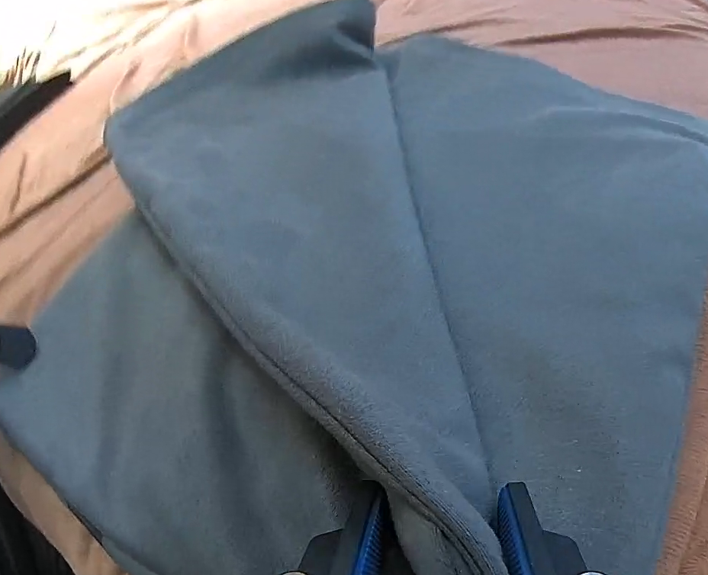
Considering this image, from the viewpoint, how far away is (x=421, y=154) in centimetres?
23.3

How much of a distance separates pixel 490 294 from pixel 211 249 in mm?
103

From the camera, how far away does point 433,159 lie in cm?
23.0

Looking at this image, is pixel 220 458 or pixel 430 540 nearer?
pixel 430 540

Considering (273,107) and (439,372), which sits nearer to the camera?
(439,372)

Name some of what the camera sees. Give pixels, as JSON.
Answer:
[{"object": "cloth", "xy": [433, 288]}]

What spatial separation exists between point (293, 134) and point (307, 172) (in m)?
0.03

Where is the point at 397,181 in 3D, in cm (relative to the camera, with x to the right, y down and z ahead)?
(1.7, -4.5, 20.3)

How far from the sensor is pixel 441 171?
0.737ft

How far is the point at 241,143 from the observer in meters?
0.23

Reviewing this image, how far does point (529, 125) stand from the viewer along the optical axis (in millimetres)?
241

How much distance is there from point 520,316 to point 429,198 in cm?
7.1

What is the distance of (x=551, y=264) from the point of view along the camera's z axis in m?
0.18

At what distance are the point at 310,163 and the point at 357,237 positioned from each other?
5.0cm

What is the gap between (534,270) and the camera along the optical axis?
0.598ft

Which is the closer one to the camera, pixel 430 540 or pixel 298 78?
pixel 430 540

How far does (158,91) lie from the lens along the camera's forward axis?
25.7cm

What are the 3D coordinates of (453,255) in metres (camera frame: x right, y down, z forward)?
(0.038, -0.013, 0.191)
